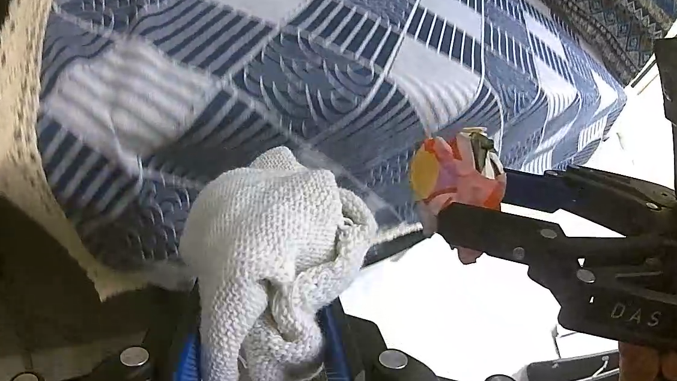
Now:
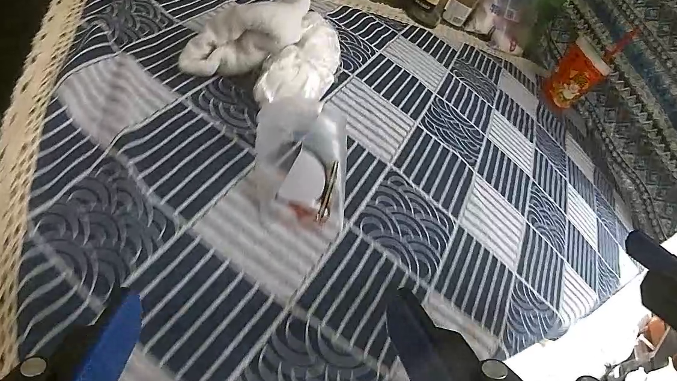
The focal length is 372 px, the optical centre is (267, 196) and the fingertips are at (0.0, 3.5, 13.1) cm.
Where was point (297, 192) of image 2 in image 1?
out of view
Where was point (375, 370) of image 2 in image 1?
[369, 68]
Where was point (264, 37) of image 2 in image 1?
out of view
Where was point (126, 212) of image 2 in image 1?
out of view
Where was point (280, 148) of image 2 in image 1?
out of view
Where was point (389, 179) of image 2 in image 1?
out of view
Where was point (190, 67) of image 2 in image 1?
out of view
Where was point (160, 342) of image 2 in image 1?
[172, 49]
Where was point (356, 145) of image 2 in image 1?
out of view
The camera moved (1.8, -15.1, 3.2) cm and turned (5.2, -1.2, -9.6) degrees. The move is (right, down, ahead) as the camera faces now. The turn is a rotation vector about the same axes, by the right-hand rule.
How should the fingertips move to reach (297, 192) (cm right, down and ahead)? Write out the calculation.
Same point in image 1: out of view, so can't triangulate
Depth by eye ≈ 21.9 cm
Right of the camera = (x − centre x) × depth / focal length = (297 − 267) × 21.9 / 372 = 1.8 cm
Down from the camera = (y − centre y) × depth / focal length = (192 − 196) × 21.9 / 372 = -0.2 cm
From the fingertips = (right, down, depth) − fingertips = (1.8, -0.2, 21.9) − (0.0, 3.5, 13.1) = (1.8, -3.7, 8.8) cm
Between the fingers? no
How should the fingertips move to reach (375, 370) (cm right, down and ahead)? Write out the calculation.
Same point in image 1: (369, 68)
Lens distortion: too large to triangulate
Depth by eye ≈ 19.5 cm
Right of the camera ≈ 6.4 cm
Down from the camera ≈ 10.2 cm
From the fingertips = (right, down, depth) − fingertips = (6.4, 10.2, 19.5) − (0.0, 3.5, 13.1) = (6.4, 6.7, 6.4) cm
Between the fingers? no
